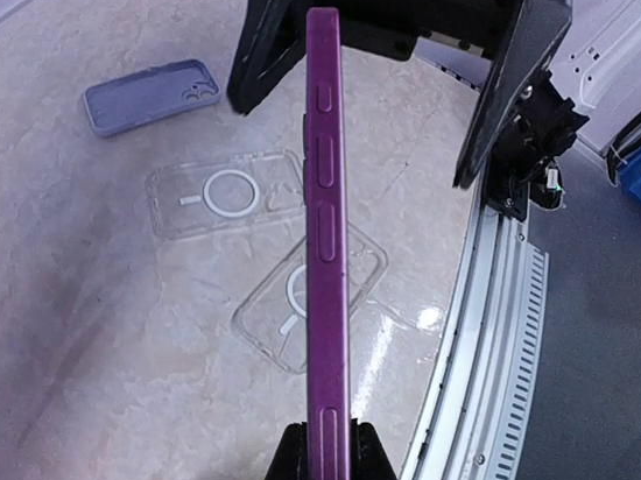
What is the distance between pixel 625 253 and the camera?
54.9cm

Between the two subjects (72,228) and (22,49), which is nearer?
(72,228)

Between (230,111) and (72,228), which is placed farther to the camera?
(230,111)

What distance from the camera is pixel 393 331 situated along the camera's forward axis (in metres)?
0.377

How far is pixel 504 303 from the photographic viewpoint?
0.427 meters

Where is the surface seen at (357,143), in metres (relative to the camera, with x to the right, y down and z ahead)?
(0.043, -0.112, 0.473)

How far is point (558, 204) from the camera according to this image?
539 mm

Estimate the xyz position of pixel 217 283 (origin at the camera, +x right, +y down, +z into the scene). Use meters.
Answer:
(-0.089, 0.038, 0.349)

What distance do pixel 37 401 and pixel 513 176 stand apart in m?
0.587

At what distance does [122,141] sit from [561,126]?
0.497 metres

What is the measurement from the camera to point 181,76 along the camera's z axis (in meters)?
0.444

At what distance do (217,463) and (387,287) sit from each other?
22.5 cm

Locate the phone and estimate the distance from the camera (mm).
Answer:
[324, 247], 75 mm

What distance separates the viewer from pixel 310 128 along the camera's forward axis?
0.079m

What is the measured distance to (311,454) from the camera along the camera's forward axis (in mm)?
68

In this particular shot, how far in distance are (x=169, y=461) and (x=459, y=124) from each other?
21.35 inches

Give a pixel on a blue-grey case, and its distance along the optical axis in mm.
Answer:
(149,97), 416 mm

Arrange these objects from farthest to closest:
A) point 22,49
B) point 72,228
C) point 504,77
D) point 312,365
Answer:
point 22,49
point 72,228
point 504,77
point 312,365

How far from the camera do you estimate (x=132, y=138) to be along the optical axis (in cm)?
39.0
